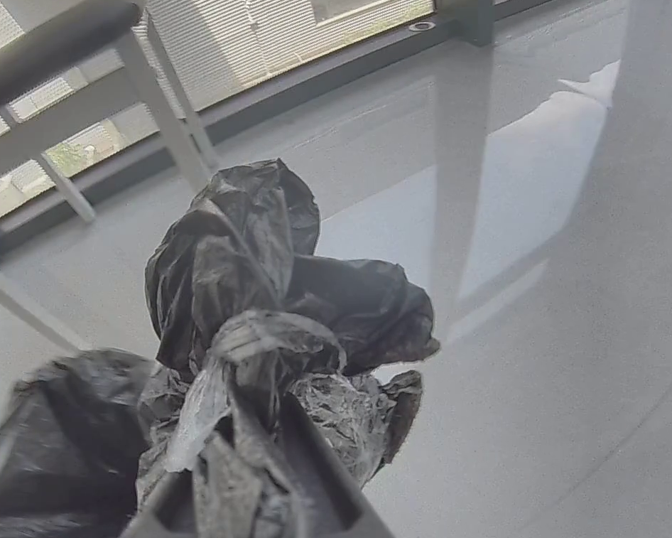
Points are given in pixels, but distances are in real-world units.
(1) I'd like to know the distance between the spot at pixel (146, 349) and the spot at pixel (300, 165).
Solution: 47.3 centimeters
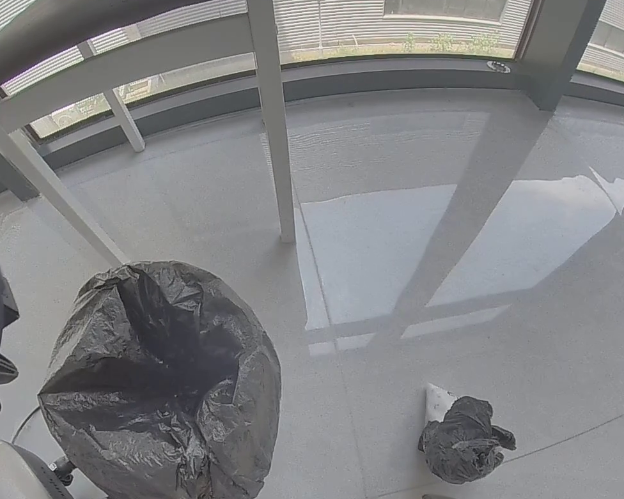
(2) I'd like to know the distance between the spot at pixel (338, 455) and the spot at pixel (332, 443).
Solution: 2.0 centimeters
